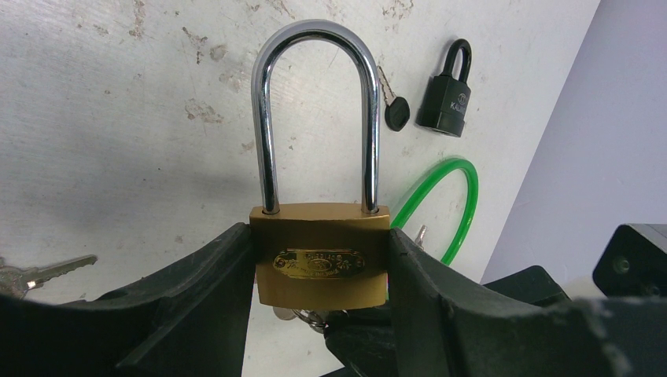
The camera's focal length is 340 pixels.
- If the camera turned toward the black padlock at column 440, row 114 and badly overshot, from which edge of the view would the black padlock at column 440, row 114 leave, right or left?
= left
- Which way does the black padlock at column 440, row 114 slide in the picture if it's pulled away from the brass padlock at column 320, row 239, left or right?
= right
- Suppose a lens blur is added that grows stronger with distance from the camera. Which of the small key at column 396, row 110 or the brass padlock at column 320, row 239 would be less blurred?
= the brass padlock
